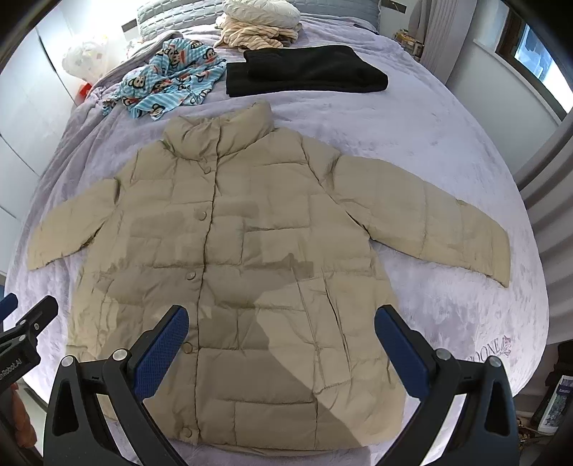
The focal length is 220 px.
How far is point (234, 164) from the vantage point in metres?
0.384

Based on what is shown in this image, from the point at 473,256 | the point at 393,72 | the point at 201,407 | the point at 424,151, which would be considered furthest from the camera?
the point at 393,72

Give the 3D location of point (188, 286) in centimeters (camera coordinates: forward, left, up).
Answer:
(29.9, 14.0, -5.3)

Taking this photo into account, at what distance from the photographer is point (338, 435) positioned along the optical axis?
0.706 feet

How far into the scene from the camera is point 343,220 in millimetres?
336

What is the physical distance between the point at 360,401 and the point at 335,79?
2.445ft

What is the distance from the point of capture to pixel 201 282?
30.4cm

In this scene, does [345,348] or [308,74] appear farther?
[308,74]

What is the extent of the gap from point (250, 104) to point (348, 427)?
659 millimetres

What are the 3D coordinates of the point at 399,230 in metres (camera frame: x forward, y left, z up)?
(0.341, -0.191, 0.033)

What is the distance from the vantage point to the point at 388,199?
361 millimetres

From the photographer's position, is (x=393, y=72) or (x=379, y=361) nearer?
(x=379, y=361)

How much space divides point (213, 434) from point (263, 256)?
0.881 feet

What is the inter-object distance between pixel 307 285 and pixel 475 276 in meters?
0.343

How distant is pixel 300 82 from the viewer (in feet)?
1.625

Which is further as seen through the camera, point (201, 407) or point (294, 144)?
point (294, 144)

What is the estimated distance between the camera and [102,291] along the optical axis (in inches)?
11.10

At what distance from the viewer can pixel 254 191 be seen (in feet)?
1.157

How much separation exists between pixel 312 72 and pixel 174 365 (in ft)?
2.454

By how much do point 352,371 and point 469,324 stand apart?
249 mm

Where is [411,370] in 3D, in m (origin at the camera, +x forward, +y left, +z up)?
(0.072, -0.052, -0.050)

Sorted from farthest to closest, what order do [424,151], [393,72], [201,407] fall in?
[393,72]
[424,151]
[201,407]

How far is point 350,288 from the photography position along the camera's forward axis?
1.000ft
